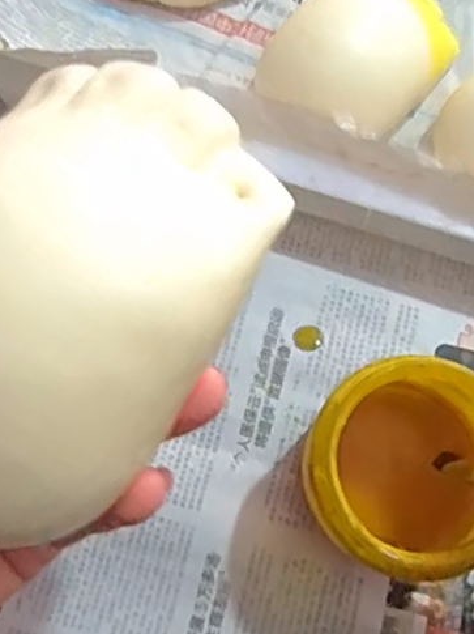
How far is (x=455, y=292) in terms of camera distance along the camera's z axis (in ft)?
1.28

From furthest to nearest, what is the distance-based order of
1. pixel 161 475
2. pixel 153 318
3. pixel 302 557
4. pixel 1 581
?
pixel 302 557
pixel 1 581
pixel 161 475
pixel 153 318

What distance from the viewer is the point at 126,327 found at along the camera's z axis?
15.8cm

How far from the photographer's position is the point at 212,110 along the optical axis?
0.565ft

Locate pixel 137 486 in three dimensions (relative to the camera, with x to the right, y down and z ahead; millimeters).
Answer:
(-24, 41, 188)

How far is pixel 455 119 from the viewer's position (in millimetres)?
369

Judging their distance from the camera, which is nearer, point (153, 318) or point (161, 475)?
point (153, 318)

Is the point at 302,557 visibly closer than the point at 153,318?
No

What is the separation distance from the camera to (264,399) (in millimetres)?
384

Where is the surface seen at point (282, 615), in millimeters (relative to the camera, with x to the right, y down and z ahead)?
(22, 138, 358)

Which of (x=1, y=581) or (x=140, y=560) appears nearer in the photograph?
(x=1, y=581)

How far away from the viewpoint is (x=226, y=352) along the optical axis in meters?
0.39

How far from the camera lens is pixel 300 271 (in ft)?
1.30

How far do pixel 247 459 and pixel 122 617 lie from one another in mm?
93

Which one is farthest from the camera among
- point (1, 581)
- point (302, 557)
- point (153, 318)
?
point (302, 557)

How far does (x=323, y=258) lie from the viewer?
398mm

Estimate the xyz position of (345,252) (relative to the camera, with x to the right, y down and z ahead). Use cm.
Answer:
(5.9, -3.5, 40.0)

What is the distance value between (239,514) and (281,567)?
0.03m

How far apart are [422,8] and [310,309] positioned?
0.17m

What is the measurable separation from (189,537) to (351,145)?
0.20 metres

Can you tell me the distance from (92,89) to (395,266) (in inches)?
9.99

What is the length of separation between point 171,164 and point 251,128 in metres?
0.20

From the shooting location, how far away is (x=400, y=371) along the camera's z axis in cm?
28.5
